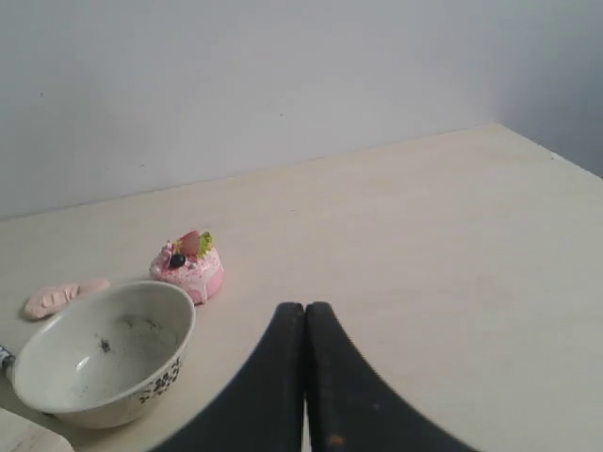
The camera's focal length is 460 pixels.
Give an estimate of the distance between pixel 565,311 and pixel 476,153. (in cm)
Just about 31.6 centimeters.
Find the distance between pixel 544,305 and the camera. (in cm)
I'd say 37.6 centimeters.
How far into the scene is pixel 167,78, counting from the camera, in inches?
Depth: 24.1 inches.
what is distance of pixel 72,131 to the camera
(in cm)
The camera is 62.6 centimeters from pixel 72,131.
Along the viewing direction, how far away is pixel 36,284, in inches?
Its depth is about 19.9 inches.
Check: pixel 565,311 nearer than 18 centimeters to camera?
No
